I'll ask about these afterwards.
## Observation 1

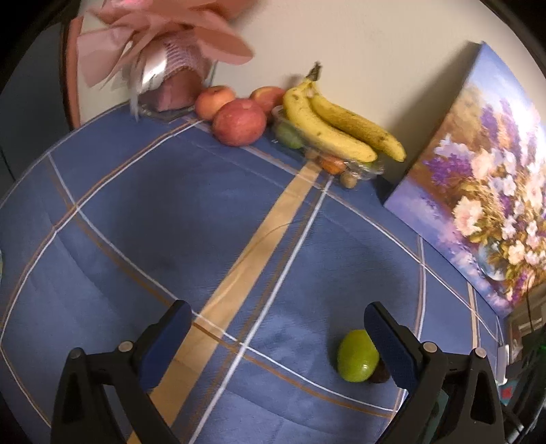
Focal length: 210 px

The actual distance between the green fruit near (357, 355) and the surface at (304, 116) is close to 300 mm.
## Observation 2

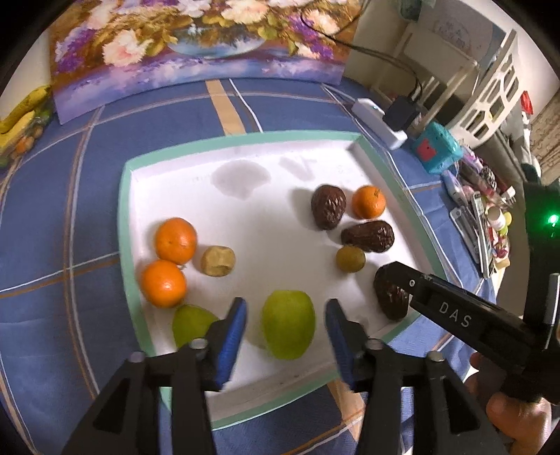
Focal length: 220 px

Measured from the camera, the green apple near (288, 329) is 137 mm away.
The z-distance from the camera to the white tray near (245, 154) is 220 mm.
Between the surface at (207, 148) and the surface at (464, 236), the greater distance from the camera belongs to the surface at (464, 236).
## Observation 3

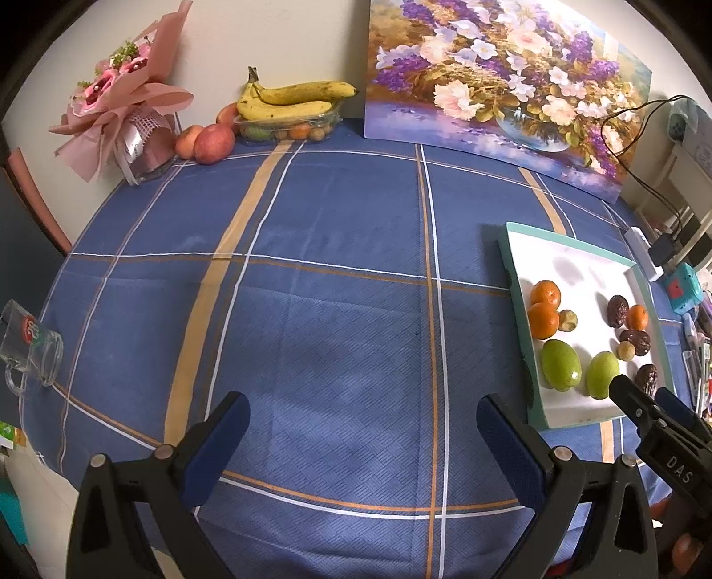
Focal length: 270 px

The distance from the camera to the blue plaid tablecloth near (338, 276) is 267 mm.
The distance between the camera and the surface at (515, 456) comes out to 72 mm.
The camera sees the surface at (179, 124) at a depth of 364 mm.
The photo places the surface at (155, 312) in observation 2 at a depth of 142 mm.
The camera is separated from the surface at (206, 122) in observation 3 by 419 mm.
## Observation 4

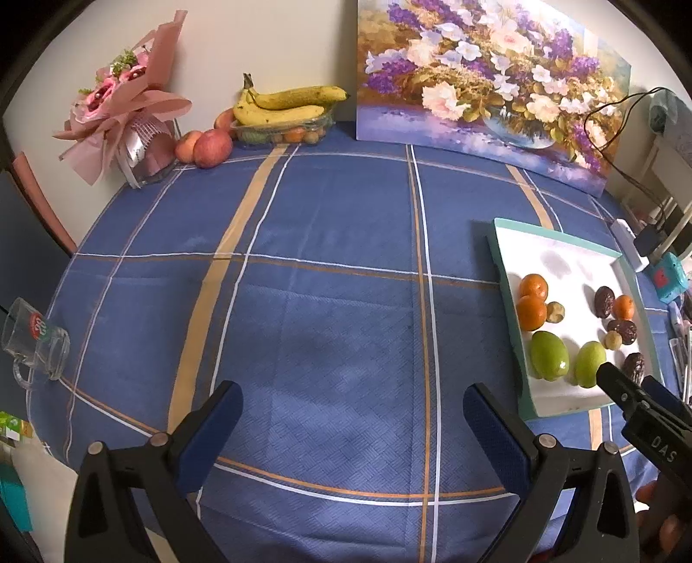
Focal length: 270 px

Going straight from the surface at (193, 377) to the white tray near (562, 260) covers 477 mm.
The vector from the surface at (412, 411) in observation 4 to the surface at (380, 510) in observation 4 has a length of 89 mm.
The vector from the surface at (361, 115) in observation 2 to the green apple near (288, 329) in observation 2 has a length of 397 mm.
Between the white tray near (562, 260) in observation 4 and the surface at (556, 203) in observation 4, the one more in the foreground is the white tray near (562, 260) in observation 4.
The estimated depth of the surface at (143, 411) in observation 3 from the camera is 190 mm.
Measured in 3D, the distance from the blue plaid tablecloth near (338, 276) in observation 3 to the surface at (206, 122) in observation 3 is 518 mm.
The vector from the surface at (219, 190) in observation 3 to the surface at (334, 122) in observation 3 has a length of 234 mm.
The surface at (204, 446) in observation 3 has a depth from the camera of 68 mm.
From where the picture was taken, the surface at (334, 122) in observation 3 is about 398 mm away.
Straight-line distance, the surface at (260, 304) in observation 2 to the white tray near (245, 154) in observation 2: 159 mm.
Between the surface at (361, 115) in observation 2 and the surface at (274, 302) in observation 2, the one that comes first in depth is the surface at (274, 302) in observation 2.
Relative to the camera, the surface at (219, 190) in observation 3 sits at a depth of 336 mm.
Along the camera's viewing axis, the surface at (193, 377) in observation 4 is 216 mm out.
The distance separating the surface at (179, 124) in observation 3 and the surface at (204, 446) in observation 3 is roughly 611 mm.
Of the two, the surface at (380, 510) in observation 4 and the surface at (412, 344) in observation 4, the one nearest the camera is the surface at (380, 510) in observation 4.
